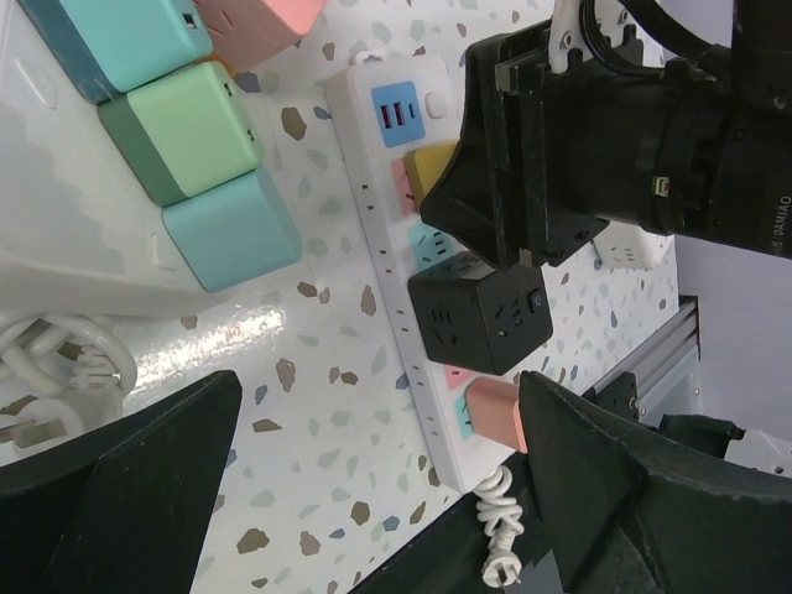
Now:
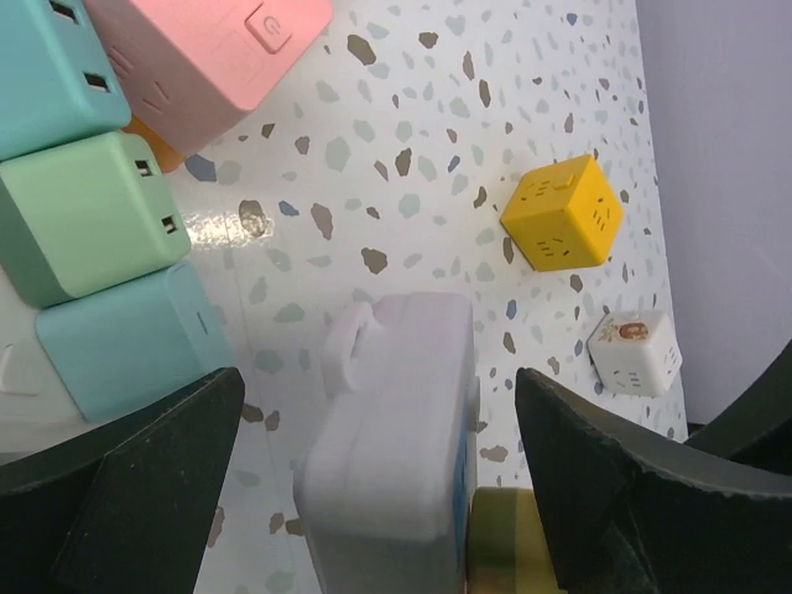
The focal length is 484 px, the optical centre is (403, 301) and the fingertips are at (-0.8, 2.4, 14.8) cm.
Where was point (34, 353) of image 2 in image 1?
[167, 240]
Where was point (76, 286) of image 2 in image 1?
[190, 188]
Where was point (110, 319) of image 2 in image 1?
[218, 213]
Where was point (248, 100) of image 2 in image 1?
[302, 26]
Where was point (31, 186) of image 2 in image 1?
[152, 110]
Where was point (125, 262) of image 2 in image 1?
[225, 167]
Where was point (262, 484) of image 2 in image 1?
[321, 344]
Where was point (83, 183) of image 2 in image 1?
[190, 106]
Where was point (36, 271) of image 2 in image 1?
[161, 177]
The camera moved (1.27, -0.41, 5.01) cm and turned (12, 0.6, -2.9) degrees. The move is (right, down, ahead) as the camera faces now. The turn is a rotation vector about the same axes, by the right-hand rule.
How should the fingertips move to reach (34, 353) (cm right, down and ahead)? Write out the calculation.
In image 1: (167, 240)
Lens distortion: small
Without the rotation = (167, 240) rotated by (-12, -0.6, 2.9) degrees = (163, 330)
Shift in x = 163 - 34 = 129 px
Pixels from centre = 163 - 403 = -240 px
Depth = (focal length × move right - pixels from centre × move ahead) / shift = (484 × 1.27 - (-240) × 5.01) / 129 = (614.68 - (-1202.4)) / 129 = 1817.08 / 129 = 14.1 cm
Right of the camera ≈ -10.9 cm
Down from the camera ≈ 1.5 cm
From the fingertips = (right, down, depth) - fingertips = (-10.9, 1.5, 14.1) - (-0.8, 2.4, 14.8) = (-10.1, -0.9, -0.7) cm
If I closed now, would that point be between the fingertips? no
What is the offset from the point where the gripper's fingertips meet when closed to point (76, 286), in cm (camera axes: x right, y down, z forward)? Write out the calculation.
In image 1: (190, 188)
Lens distortion: small
Without the rotation = (190, 188) rotated by (-12, -0.6, 2.9) degrees = (193, 281)
Shift in x = 193 - 76 = 117 px
Pixels from centre = 193 - 403 = -210 px
Depth = (focal length × move right - pixels from centre × move ahead) / shift = (484 × 1.27 - (-210) × 5.01) / 117 = (614.68 - (-1052.1)) / 117 = 1666.78 / 117 = 14.2 cm
Right of the camera ≈ -9.8 cm
Down from the camera ≈ -0.4 cm
From the fingertips = (right, down, depth) - fingertips = (-9.8, -0.4, 14.2) - (-0.8, 2.4, 14.8) = (-9.0, -2.8, -0.6) cm
If I closed now, would that point be between the fingertips? no
